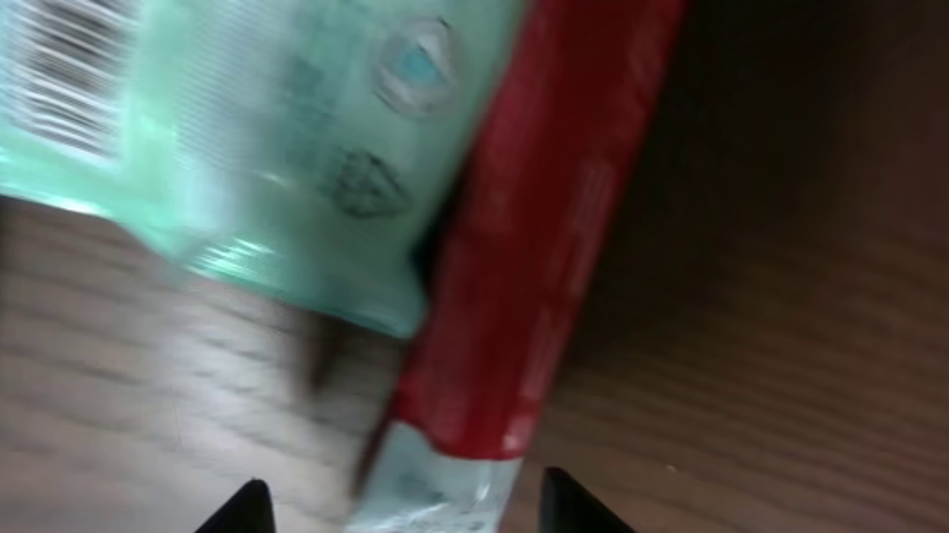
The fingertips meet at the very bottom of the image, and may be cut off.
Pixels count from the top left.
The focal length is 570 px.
Query: Horizontal and vertical move so the jaws point at the red stick packet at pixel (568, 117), in centimeters? A rough figure will do.
Result: right: 3 centimetres and up: 6 centimetres
Query: How far forward, along the gripper's axis, is the red stick packet from the tips of the jaws, in centimeters? A rough figure will do.
Result: approximately 2 centimetres
